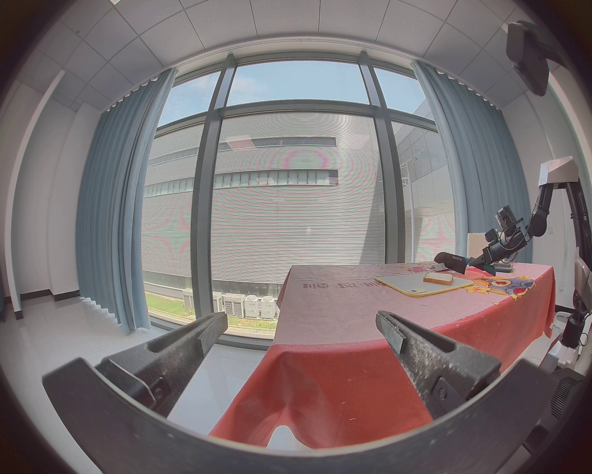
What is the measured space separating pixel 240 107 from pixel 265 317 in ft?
5.96

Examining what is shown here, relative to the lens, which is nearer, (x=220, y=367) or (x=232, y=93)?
(x=220, y=367)

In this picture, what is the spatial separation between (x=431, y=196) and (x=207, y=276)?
2.00m

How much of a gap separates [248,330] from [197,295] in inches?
19.97

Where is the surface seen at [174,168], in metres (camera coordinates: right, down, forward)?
(-1.128, -0.635, 1.211)

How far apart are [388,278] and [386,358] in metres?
0.35

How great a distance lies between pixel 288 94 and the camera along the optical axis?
1190mm

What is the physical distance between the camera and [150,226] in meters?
1.23

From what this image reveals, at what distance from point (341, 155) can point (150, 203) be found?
1831mm

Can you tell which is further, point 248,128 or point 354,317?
point 248,128

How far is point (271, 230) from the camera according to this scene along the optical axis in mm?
1199

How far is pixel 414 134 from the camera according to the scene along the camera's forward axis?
113.9cm

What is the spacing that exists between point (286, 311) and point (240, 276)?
3.465 ft

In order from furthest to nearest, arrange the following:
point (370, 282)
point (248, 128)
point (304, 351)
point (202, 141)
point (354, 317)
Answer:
point (248, 128) > point (202, 141) > point (370, 282) > point (354, 317) > point (304, 351)

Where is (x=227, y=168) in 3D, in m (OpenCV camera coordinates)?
(-0.560, -0.561, 1.218)

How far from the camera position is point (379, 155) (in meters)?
1.16

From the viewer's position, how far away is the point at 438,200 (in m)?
1.11

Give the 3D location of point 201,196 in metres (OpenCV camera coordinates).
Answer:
(-0.703, -0.303, 1.085)

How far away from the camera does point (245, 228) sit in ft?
3.96

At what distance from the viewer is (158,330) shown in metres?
1.12

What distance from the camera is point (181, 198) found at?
3.953 ft

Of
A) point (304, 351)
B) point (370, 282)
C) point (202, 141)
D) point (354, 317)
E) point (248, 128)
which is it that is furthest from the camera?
point (248, 128)
